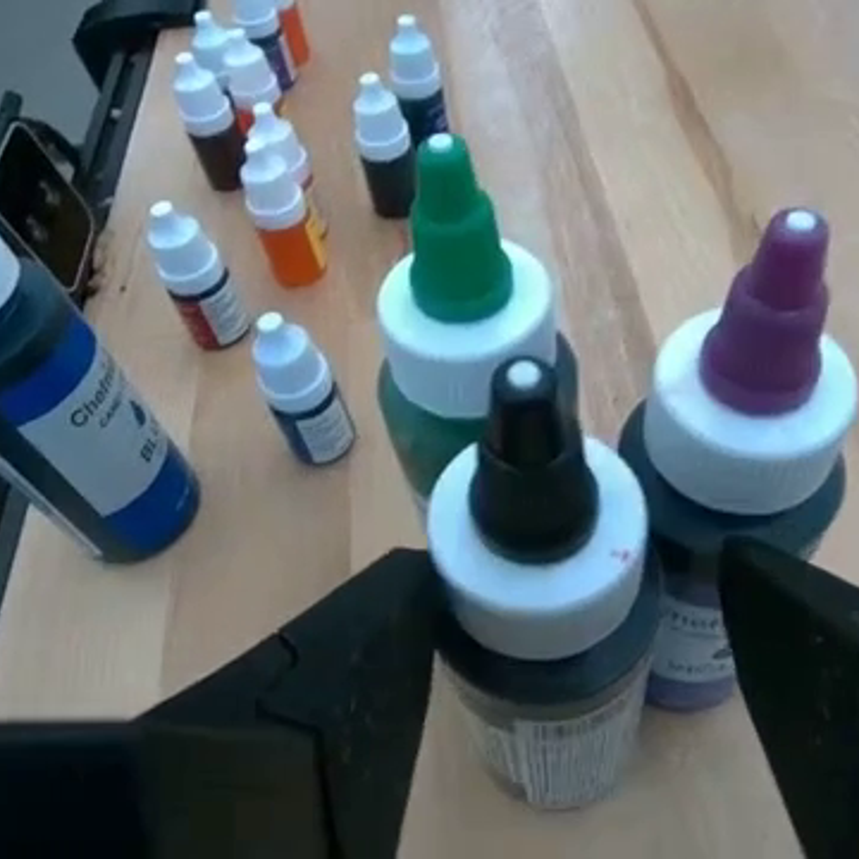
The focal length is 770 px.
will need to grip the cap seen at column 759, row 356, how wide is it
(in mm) 13 millimeters
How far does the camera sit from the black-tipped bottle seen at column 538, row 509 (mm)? 87 millimeters
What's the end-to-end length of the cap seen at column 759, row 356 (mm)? 26 millimeters
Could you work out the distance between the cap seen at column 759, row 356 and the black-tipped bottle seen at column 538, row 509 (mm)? 37 millimeters
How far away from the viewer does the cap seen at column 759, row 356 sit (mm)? 100 millimeters
